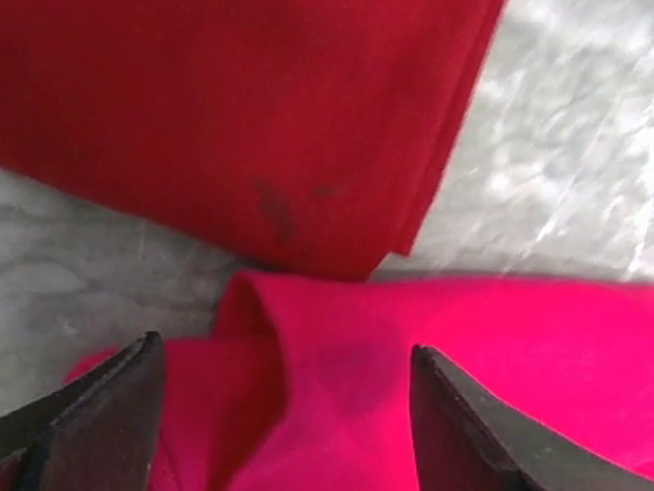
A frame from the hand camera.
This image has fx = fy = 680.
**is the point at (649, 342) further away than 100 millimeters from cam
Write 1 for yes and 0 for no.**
1

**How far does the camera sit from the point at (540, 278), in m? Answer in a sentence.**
The estimated depth of the point at (540, 278) from the camera is 0.22 meters.

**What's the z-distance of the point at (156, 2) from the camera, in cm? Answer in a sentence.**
The range from the camera to the point at (156, 2) is 13 centimeters.

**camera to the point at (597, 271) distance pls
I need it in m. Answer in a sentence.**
The z-distance from the camera to the point at (597, 271) is 0.24 meters.

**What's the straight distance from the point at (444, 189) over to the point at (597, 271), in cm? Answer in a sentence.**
Taking depth into account, the point at (444, 189) and the point at (597, 271) are 7 centimeters apart.

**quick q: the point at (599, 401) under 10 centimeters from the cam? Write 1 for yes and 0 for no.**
0

